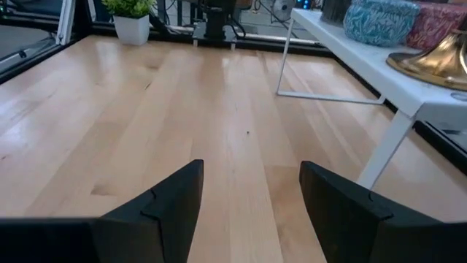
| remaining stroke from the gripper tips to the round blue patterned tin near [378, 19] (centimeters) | 14.3 |
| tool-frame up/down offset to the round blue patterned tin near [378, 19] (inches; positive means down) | -3.0 |
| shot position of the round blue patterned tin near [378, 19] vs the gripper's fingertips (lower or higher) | higher |
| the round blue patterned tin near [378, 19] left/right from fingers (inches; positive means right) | 4.8 |
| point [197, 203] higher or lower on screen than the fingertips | lower |
